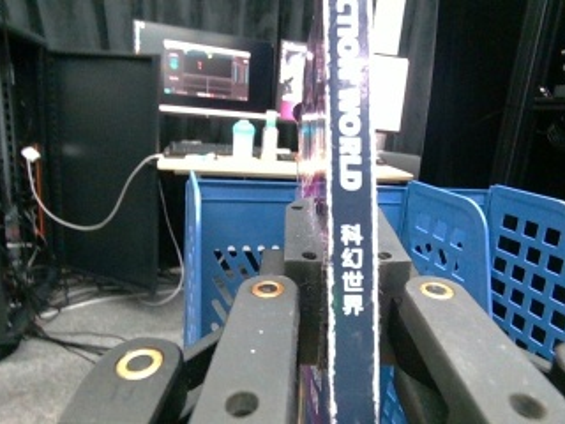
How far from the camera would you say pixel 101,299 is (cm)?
It's 182.0 centimetres away.

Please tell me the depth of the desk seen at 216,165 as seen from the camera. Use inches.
About 55.5 inches from the camera.

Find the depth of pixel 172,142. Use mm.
It's 1723 millimetres away.

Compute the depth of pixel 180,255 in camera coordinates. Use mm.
Around 1957 millimetres.

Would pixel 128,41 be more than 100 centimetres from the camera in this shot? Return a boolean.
true

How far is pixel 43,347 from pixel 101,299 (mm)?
Close to 379 millimetres.

